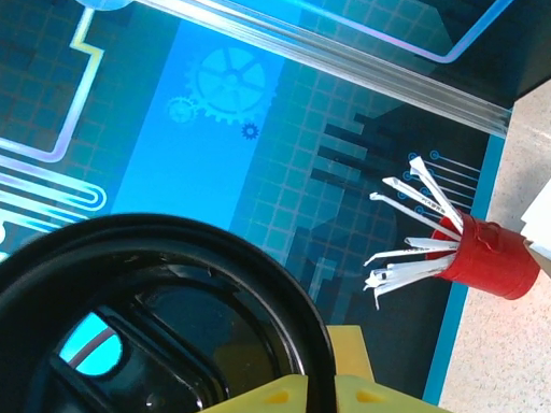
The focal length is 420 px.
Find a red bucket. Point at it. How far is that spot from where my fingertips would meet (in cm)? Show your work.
Where the fingertips would meet: pixel (322, 396), depth ≈ 9.3 cm
Red bucket: pixel (494, 262), depth ≈ 52.6 cm
Ahead = object depth - fingertip depth = 52.6 - 9.3 = 43.3 cm
Right of the fingertips ≈ 22.3 cm
Down from the fingertips ≈ -0.6 cm
Distance = √(ahead² + right² + down²) = √(43.3² + 22.3² + (-0.6)²) = 48.7 cm
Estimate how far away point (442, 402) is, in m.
0.657
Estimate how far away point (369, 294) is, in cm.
75.0
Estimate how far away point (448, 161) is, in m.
0.794
